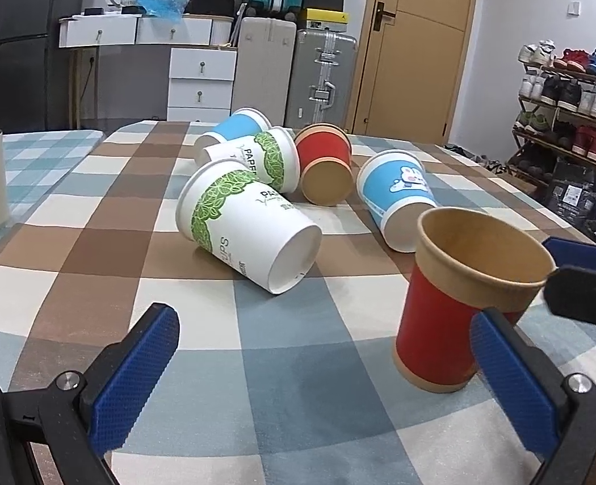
Question: Order the blue cartoon cup at x=398, y=199 and the red cup at x=324, y=170 by distance to the camera: which is closest?
Answer: blue cartoon cup

Question: Quick one: how much further out is point x=322, y=42 than the green-leaf cup at x=248, y=230 in centimetres? Number only.
Answer: 164.1

Question: Depth estimate for the table at x=276, y=417, please. I need it in centimetres. Number only.
Answer: 16.6

